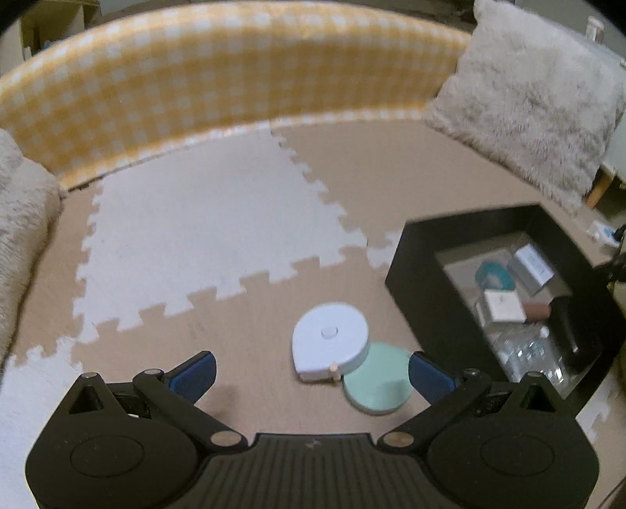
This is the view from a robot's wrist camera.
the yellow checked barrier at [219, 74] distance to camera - 31 cm
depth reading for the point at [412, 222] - 20 cm
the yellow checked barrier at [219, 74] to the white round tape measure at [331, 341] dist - 37 cm
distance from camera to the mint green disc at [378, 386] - 18 cm
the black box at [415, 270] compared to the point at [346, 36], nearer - the black box at [415, 270]
